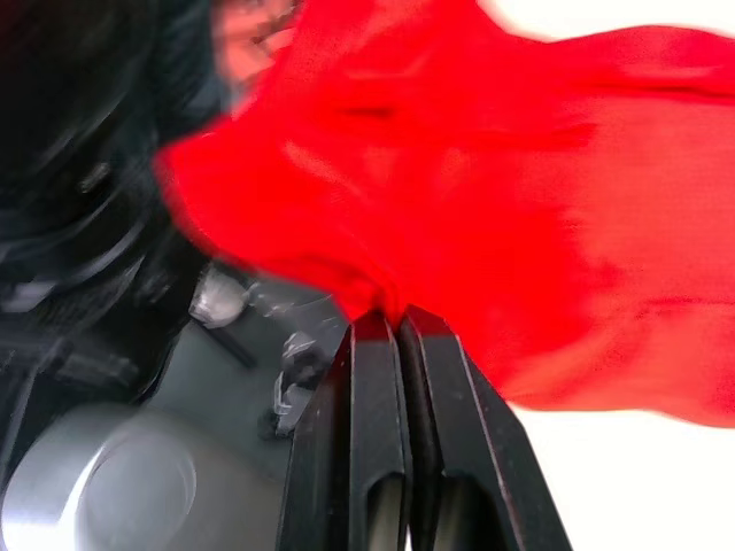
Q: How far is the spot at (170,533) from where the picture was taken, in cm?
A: 21.5
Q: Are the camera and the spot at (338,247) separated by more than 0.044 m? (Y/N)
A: Y
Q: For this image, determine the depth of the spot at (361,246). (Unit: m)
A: 0.094
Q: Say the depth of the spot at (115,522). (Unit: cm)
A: 21.0
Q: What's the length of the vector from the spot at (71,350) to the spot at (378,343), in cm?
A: 23.0
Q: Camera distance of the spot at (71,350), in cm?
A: 23.7
